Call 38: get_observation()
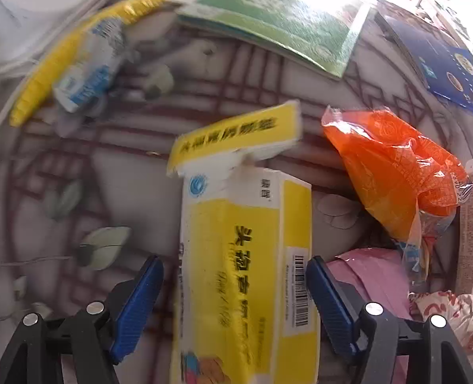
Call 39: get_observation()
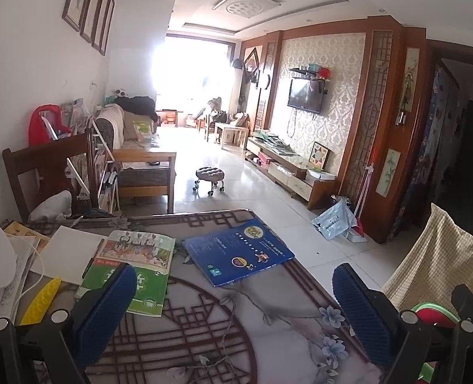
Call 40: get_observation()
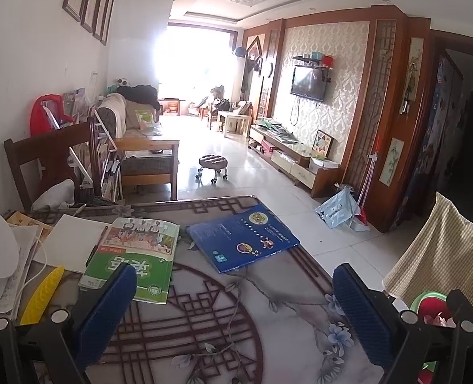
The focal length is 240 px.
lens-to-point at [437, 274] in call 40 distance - 568 millimeters
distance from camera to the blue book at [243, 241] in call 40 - 608 millimeters
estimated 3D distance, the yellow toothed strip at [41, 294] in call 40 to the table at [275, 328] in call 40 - 446 millimeters
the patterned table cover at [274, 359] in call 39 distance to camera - 351 millimeters
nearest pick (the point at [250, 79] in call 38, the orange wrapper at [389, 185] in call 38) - the orange wrapper at [389, 185] in call 38
